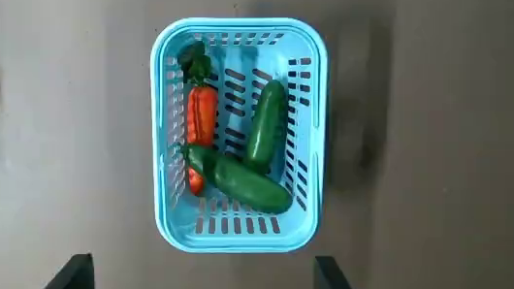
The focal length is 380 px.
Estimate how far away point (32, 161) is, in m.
0.588
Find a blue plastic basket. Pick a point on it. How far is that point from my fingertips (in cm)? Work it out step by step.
Where the fingertips would meet: at (206, 259), depth ~ 15.6 cm
Blue plastic basket: at (250, 50), depth ~ 56.6 cm
Forward = object depth - fingertip depth = 56.6 - 15.6 = 41.0 cm
Right of the fingertips ~ 4.4 cm
Down from the fingertips ~ -17.0 cm
Total distance = sqrt(forward**2 + right**2 + down**2) = sqrt(41.0**2 + 4.4**2 + (-17.0)**2) = 44.6 cm
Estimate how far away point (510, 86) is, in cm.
57.9
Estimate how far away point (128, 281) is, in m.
0.622
